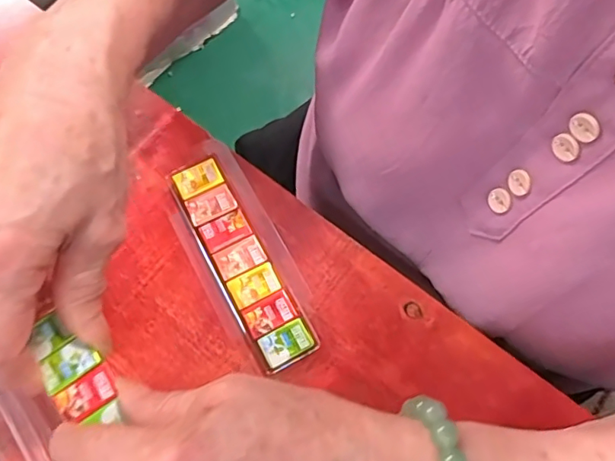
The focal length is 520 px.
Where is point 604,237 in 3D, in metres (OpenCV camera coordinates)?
(0.122, 0.003, 0.214)

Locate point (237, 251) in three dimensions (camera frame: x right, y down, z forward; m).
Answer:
(-0.038, 0.011, 0.277)

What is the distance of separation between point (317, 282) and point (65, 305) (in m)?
0.12

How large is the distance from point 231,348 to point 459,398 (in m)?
0.12

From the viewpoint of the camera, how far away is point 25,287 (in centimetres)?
19.1

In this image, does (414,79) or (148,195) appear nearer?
(414,79)

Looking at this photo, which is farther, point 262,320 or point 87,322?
point 262,320

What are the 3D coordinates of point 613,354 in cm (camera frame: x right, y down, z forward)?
(15.3, 6.2, 26.0)

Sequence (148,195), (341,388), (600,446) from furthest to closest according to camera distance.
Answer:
(148,195) → (341,388) → (600,446)

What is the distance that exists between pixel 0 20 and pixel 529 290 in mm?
348

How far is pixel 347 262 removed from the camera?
28.4cm

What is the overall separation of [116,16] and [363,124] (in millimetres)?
131

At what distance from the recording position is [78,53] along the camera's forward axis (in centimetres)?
20.7

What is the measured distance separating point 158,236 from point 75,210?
0.293 feet

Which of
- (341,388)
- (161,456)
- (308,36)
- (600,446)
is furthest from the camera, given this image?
(308,36)

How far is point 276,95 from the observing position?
118.5 centimetres

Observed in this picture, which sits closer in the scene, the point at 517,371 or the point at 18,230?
the point at 18,230

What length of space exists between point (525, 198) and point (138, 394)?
0.651 ft

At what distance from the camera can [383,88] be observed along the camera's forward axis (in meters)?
0.26

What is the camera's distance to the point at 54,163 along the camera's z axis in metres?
0.19

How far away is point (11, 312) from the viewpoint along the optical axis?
0.19m

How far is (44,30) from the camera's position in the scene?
208 mm

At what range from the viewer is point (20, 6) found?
0.33 m
